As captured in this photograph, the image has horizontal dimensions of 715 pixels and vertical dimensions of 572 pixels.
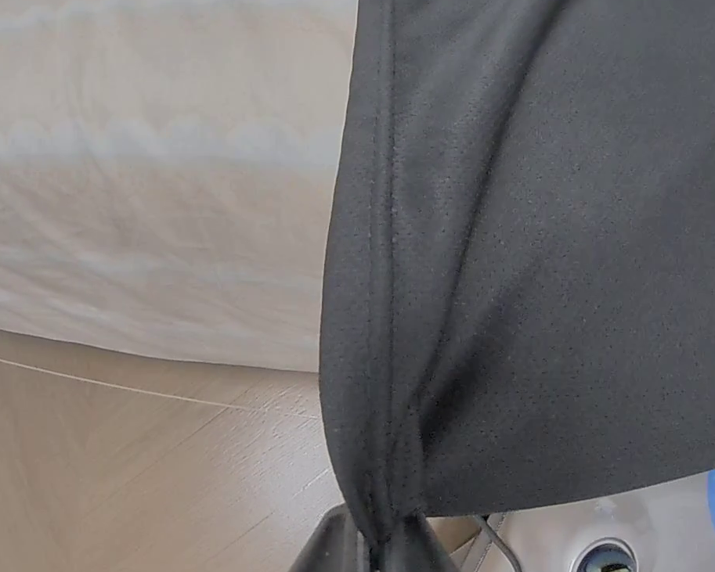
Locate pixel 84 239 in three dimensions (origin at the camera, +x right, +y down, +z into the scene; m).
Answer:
(-0.139, -0.025, 0.184)

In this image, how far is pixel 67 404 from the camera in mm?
498

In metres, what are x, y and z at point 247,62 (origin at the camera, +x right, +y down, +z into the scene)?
(-0.042, -0.084, 0.141)

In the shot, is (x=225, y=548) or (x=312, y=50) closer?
(x=312, y=50)

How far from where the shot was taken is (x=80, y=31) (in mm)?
148

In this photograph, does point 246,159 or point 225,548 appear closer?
point 246,159

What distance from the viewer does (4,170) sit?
15.2 cm

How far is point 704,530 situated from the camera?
209 millimetres

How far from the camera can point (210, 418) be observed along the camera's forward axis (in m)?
0.495

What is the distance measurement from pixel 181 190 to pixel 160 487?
46.6 cm

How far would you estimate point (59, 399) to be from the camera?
0.500 meters

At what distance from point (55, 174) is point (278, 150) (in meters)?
0.106

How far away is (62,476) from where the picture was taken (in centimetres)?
46.0

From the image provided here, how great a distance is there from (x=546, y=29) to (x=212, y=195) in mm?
147

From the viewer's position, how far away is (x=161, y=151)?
0.469 ft

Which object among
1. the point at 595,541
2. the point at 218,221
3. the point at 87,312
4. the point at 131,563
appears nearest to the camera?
the point at 218,221

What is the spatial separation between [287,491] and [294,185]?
435 millimetres

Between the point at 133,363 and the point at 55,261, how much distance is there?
1.200ft

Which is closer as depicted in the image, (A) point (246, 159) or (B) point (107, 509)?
(A) point (246, 159)

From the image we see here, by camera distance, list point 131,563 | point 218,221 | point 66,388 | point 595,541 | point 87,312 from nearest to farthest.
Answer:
point 218,221 < point 595,541 < point 87,312 < point 131,563 < point 66,388

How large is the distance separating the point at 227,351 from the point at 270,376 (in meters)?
0.230

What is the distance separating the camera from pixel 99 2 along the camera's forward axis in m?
0.155

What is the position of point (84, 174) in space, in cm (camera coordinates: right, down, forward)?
(-11.6, -4.8, 15.2)
